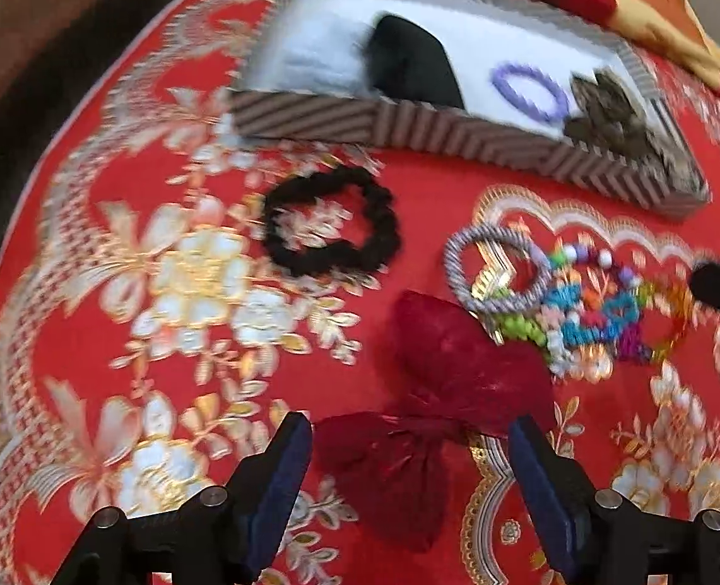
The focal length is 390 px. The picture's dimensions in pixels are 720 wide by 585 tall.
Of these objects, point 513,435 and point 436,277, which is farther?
point 436,277

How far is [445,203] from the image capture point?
0.203 metres

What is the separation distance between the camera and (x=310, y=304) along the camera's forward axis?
0.574ft

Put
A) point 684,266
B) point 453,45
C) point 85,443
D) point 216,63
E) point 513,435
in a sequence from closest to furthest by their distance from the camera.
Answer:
point 513,435 → point 85,443 → point 684,266 → point 216,63 → point 453,45

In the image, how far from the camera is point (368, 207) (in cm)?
18.5

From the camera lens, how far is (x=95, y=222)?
0.610 ft

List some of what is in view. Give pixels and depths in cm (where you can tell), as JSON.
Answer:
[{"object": "black scrunchie", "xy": [331, 219], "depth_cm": 19.2}, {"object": "silver cord ring", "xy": [495, 277]}, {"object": "striped tray", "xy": [459, 136], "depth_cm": 19.5}, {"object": "dark red bow", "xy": [439, 408], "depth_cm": 14.2}]

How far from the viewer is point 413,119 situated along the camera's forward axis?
7.40 inches

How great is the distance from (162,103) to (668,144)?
1.207ft

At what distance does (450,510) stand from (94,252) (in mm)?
221

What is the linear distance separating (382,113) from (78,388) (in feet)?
0.671

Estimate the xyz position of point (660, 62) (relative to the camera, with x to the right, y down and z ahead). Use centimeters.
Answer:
(40.7, -34.8, 35.7)

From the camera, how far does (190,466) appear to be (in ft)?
0.470

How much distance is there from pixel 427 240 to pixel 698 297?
0.422ft

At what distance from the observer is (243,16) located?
10.87 inches

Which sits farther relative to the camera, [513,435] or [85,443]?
[85,443]

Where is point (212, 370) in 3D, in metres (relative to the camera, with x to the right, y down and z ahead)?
(-0.065, 0.033, 0.161)

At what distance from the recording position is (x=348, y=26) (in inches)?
8.45
